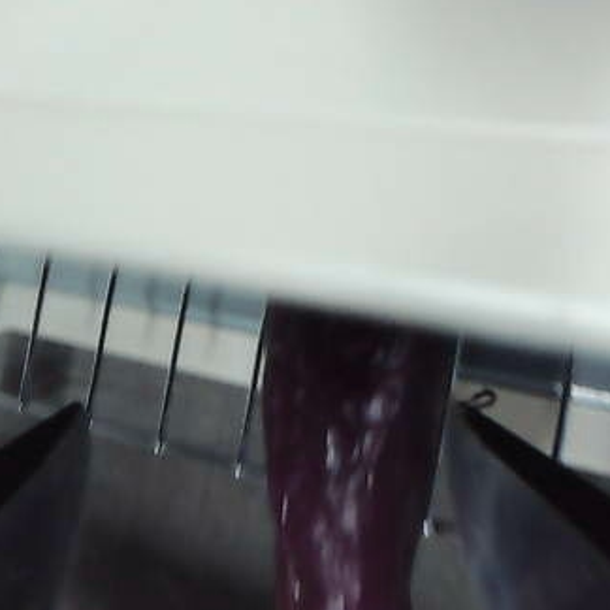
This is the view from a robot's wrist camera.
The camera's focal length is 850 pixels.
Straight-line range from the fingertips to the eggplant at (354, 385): 2.2 cm.
